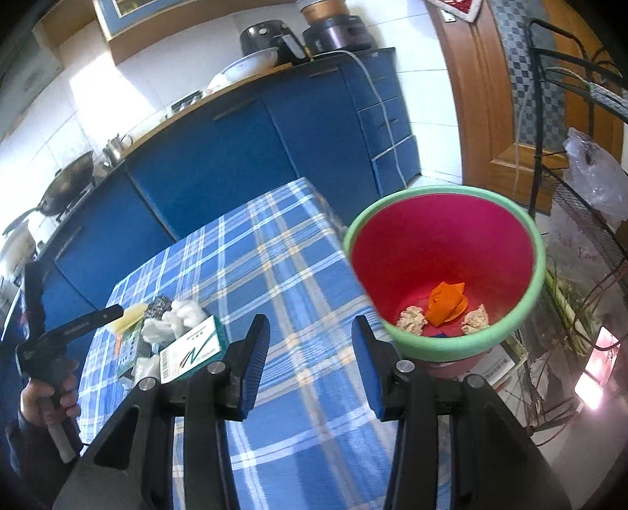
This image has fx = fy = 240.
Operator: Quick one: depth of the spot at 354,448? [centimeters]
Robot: Around 11.9 cm
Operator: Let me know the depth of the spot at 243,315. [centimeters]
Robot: Around 24.7 cm
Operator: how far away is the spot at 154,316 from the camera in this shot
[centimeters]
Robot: Around 25.3 cm
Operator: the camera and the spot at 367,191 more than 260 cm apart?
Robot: Nope
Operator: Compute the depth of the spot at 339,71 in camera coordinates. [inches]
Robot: Around 29.0 in
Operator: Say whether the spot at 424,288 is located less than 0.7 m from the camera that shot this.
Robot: Yep
